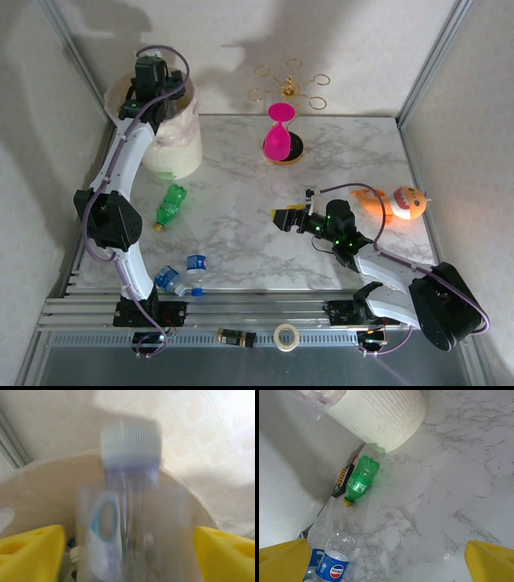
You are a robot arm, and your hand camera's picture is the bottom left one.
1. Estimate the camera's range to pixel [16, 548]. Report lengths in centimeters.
7.2
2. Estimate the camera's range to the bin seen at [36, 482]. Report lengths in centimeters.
19.9
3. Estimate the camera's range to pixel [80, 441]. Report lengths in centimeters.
31.8
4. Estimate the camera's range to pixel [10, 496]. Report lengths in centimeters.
18.4
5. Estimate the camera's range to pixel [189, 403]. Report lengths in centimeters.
21.4
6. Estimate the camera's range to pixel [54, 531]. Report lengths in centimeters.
8.4
